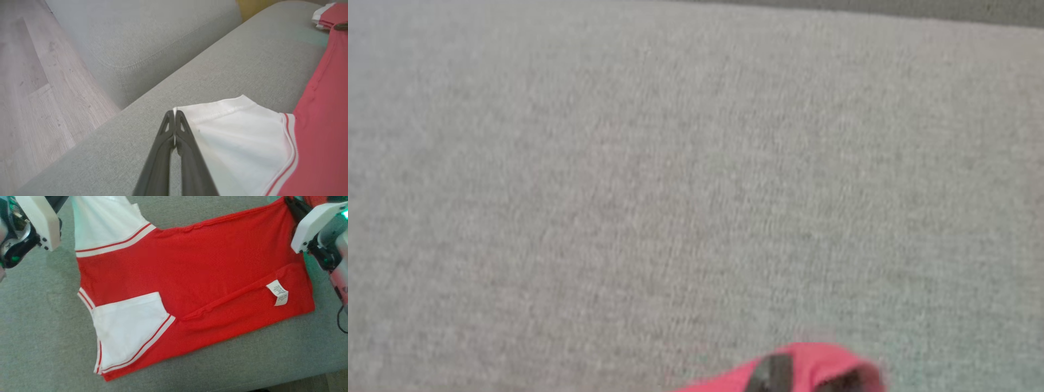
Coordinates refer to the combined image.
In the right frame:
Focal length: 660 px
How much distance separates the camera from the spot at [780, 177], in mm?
That's 177mm.
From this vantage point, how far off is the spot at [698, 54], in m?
Its depth is about 0.22m.
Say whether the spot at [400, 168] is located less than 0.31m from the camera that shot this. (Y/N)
Y
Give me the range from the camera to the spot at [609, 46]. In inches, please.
Roughly 9in from the viewpoint.
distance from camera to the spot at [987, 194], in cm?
About 17cm from the camera.
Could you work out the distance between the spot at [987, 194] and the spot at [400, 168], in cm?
Around 16cm.
